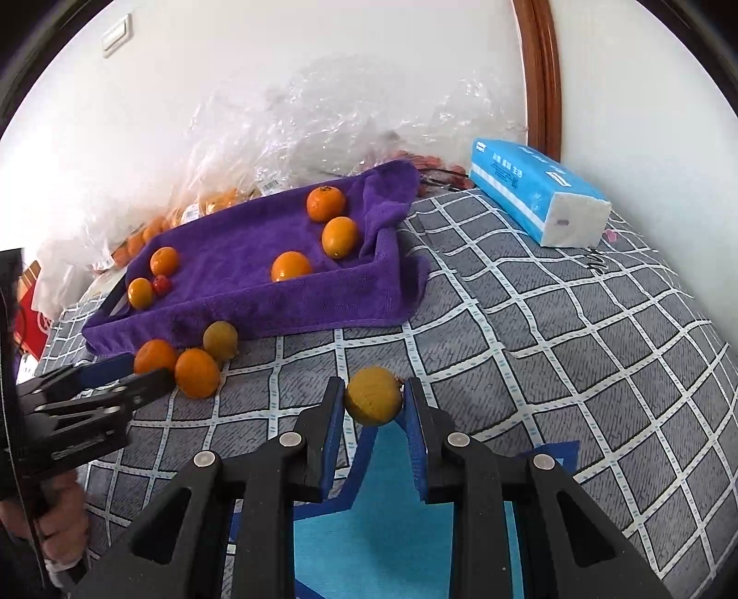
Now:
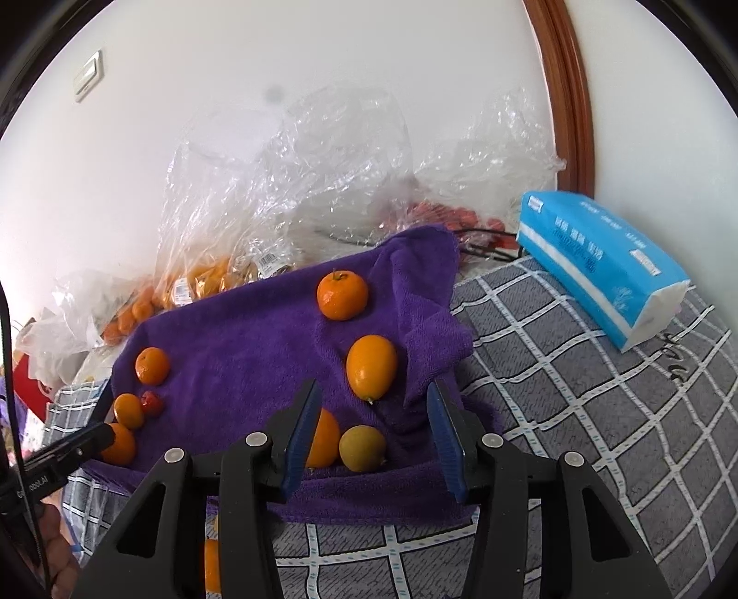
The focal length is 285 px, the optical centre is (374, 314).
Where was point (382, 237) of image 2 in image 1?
[361, 170]
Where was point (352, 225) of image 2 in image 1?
[338, 160]
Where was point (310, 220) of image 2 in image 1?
[307, 155]
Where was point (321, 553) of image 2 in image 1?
[284, 356]
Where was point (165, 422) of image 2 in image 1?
[172, 297]
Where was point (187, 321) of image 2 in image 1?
[197, 230]
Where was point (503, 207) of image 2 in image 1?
[465, 157]
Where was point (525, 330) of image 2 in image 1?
[461, 227]
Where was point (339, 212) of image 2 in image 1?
[329, 149]
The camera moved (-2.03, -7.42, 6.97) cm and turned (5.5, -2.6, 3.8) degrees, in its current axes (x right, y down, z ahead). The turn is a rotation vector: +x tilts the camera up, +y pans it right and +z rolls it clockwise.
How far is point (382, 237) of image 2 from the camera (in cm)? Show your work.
Same point in image 1: (361, 170)
Lens distortion: too large to triangulate
Estimated depth ≈ 29.6 cm
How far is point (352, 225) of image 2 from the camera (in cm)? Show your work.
Same point in image 1: (338, 160)
Lens distortion: too large to triangulate
Estimated depth ≈ 29.0 cm
